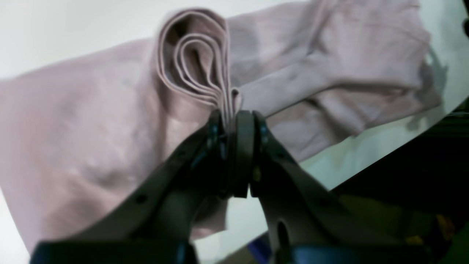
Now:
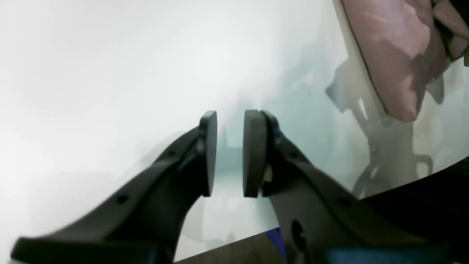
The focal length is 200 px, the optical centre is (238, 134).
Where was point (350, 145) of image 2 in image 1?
hidden
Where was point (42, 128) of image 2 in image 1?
out of view
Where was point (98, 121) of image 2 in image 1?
[13, 213]
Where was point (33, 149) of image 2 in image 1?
out of view
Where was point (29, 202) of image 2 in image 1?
out of view
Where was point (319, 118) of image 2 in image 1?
hidden
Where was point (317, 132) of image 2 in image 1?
hidden
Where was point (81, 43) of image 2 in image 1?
out of view
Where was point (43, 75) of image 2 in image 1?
out of view
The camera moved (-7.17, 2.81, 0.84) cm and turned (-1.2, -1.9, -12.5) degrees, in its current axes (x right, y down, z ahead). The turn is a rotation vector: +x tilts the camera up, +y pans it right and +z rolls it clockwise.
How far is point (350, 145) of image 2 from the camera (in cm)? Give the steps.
Match in image 1: hidden, so can't triangulate
Depth ≈ 20.1 cm
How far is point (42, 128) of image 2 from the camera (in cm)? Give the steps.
Match in image 1: out of view, so can't triangulate
Depth ≈ 13.5 cm
